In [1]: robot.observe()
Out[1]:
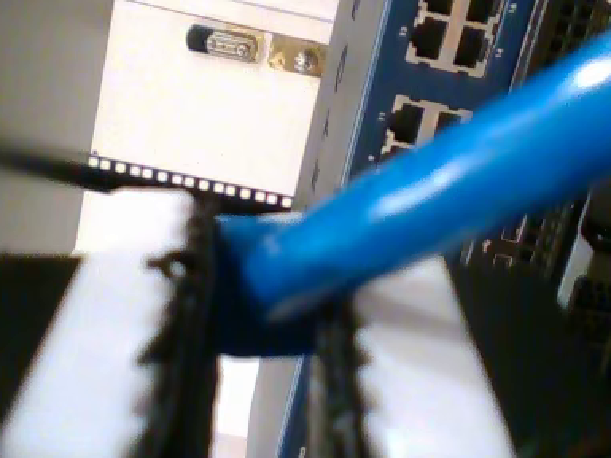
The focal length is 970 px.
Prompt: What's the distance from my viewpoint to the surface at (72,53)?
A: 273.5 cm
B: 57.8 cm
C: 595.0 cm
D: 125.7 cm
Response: B: 57.8 cm

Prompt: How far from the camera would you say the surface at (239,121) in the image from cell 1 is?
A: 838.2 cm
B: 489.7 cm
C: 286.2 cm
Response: C: 286.2 cm

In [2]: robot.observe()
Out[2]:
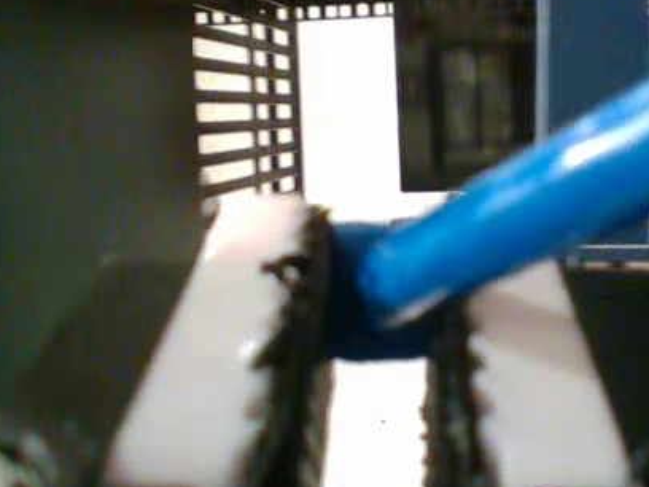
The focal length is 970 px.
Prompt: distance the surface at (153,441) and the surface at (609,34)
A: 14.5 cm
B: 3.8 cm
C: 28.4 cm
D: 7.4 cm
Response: A: 14.5 cm

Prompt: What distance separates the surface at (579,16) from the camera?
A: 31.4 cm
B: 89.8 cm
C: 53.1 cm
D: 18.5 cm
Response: D: 18.5 cm

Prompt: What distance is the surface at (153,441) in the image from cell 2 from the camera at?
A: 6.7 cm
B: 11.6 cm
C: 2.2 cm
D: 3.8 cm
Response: A: 6.7 cm

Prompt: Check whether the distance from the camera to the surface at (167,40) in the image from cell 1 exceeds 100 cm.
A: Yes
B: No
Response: A: Yes

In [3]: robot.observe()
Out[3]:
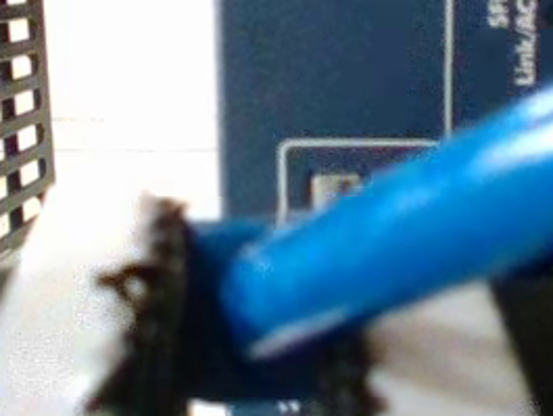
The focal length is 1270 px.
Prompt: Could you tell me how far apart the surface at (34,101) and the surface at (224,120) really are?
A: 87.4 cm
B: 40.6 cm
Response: B: 40.6 cm

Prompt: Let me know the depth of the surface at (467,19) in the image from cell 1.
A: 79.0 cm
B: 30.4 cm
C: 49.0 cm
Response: B: 30.4 cm

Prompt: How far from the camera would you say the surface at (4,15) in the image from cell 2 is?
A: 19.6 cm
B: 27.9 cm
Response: B: 27.9 cm

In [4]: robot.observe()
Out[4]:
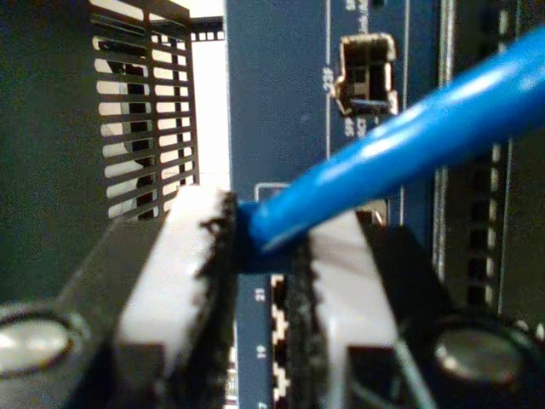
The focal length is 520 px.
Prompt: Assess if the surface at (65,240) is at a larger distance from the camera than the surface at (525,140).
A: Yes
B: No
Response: A: Yes

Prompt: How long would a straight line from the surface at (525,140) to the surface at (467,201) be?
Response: 1.5 cm

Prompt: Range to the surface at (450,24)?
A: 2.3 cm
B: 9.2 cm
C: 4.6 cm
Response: B: 9.2 cm

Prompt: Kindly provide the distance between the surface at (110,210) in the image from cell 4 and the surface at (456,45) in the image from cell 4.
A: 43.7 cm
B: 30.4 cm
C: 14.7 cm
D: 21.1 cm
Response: B: 30.4 cm

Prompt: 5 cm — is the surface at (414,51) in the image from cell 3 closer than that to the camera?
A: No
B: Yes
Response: A: No

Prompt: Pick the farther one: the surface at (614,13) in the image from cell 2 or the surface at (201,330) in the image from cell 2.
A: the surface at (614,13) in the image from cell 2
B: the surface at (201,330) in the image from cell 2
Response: A: the surface at (614,13) in the image from cell 2

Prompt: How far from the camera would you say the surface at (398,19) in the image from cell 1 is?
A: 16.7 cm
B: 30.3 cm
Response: B: 30.3 cm

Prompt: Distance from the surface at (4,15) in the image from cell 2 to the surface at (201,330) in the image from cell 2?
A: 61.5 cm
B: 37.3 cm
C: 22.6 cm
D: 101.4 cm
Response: C: 22.6 cm

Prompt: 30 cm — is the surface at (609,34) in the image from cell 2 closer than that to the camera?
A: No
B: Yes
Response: B: Yes

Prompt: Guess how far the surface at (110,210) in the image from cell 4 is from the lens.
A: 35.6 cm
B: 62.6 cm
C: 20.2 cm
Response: A: 35.6 cm

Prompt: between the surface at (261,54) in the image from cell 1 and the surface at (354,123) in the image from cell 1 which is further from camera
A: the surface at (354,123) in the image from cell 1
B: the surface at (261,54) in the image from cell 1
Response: B: the surface at (261,54) in the image from cell 1

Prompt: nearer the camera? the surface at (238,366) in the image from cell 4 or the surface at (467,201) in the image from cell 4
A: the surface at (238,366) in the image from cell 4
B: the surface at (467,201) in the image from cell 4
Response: B: the surface at (467,201) in the image from cell 4

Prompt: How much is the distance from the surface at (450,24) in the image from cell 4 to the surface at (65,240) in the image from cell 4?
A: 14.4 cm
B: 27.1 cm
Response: B: 27.1 cm

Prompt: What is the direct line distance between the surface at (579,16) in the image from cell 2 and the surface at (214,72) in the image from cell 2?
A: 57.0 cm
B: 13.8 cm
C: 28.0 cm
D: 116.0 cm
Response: C: 28.0 cm

